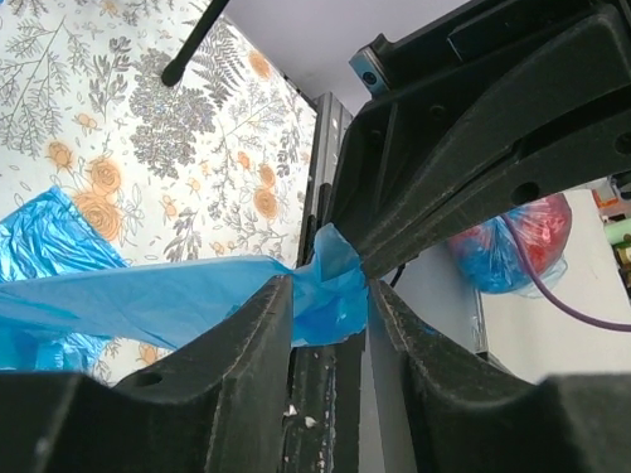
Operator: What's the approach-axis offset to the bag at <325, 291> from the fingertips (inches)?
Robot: 0.2 in.
